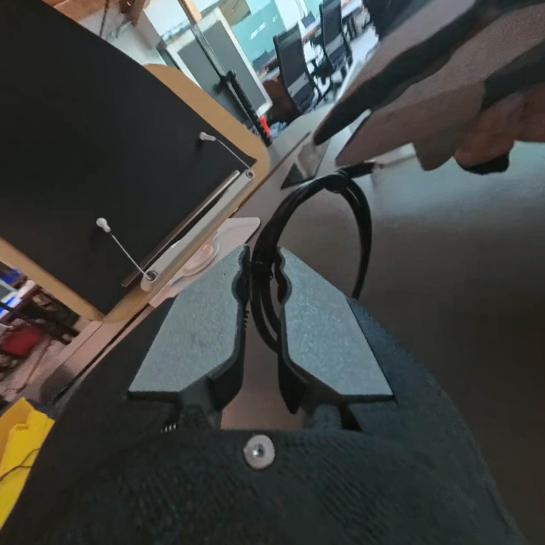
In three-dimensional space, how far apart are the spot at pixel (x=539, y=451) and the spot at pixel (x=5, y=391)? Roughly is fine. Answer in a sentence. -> Measured in 3D, the distance from the spot at pixel (x=539, y=451) to the spot at pixel (x=5, y=391) is 4.20 m.
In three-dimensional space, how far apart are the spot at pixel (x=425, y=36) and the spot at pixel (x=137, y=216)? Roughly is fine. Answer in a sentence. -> Measured in 3D, the distance from the spot at pixel (x=425, y=36) to the spot at pixel (x=137, y=216) is 0.30 m.
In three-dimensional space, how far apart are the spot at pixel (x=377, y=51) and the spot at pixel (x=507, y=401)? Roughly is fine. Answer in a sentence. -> Measured in 3D, the distance from the spot at pixel (x=377, y=51) to the spot at pixel (x=507, y=401) is 0.20 m.
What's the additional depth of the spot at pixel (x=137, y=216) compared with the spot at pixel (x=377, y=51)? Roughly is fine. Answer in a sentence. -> Subtracting the depth of the spot at pixel (x=377, y=51) from that of the spot at pixel (x=137, y=216) gives 0.17 m.
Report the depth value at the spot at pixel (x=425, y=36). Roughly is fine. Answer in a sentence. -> The estimated depth of the spot at pixel (x=425, y=36) from the camera is 0.13 m.
